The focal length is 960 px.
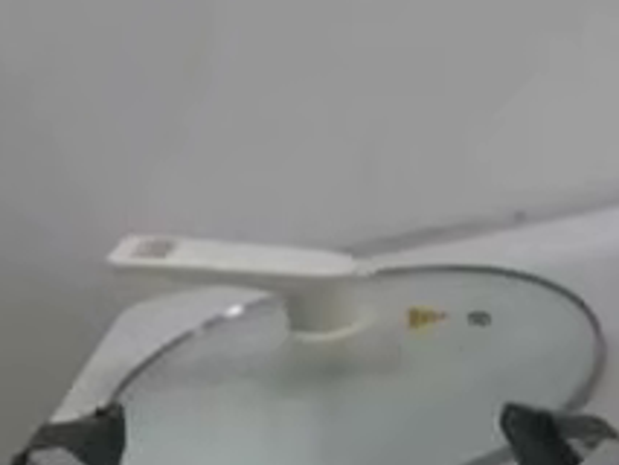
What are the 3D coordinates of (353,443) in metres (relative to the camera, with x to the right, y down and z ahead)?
(0.020, 0.102, 0.471)

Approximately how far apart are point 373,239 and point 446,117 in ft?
0.379

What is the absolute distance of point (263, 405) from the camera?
20.99 inches

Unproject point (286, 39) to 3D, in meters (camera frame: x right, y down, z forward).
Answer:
(-0.020, -0.152, 0.753)

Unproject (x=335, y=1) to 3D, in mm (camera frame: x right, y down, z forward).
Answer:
(19, -179, 740)

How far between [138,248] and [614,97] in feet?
1.255

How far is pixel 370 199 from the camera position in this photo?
781mm

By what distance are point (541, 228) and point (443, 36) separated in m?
0.163

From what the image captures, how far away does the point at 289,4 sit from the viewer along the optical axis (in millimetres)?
746

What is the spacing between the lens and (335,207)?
0.787 m

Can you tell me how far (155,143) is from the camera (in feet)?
2.597

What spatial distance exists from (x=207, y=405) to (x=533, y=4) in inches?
15.35

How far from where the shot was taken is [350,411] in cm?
50.1

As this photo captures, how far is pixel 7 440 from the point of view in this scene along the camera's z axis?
0.894 meters

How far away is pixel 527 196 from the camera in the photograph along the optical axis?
0.761 m

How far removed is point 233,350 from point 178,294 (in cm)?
19.6

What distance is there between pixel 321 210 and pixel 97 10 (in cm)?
24.4

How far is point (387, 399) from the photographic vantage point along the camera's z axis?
0.500 m
